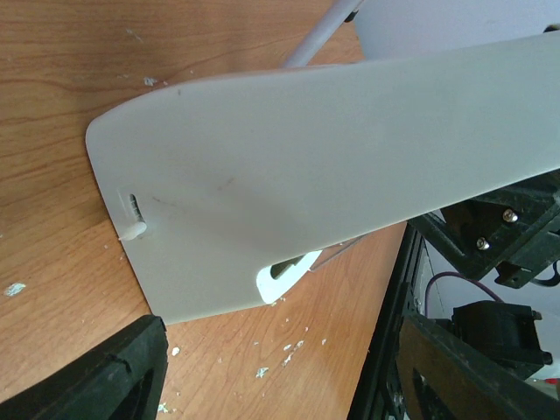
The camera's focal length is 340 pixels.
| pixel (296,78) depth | 4.4 inches. |
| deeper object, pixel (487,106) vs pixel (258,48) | Pixel (258,48). |
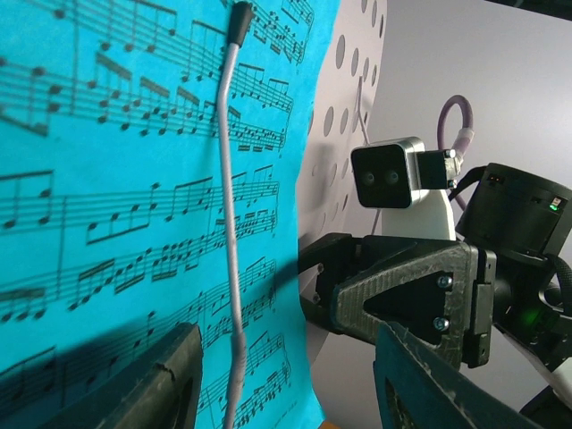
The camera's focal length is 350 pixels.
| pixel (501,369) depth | 27.8 inches. |
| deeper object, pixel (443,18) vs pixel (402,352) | Pixel (443,18). |
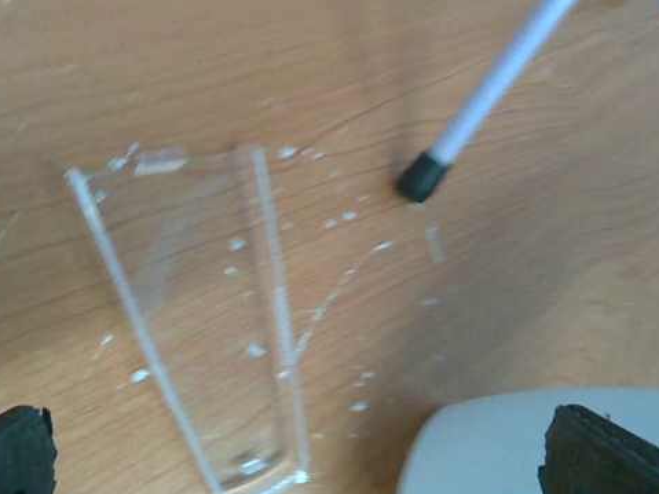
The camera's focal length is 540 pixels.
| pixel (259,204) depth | 9.6 inches. |
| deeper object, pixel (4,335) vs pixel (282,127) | Pixel (282,127). |
